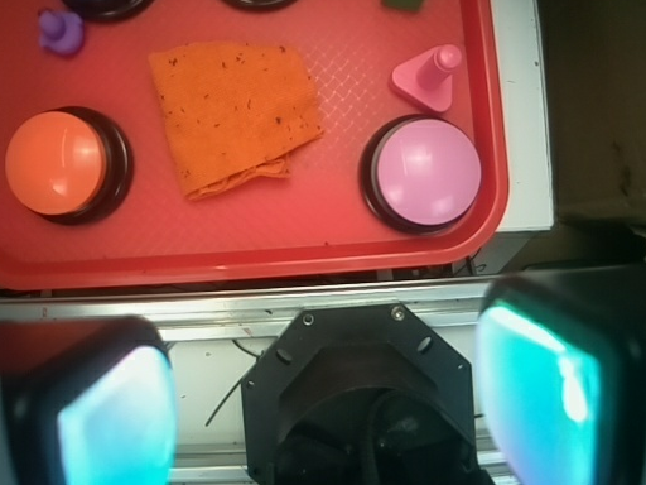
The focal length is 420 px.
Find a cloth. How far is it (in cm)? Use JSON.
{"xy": [235, 115], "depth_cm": 29.4}
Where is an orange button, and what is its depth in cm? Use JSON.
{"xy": [61, 164], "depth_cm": 25.9}
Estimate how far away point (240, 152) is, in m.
0.292
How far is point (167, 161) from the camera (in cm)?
29.9
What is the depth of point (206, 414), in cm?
29.3
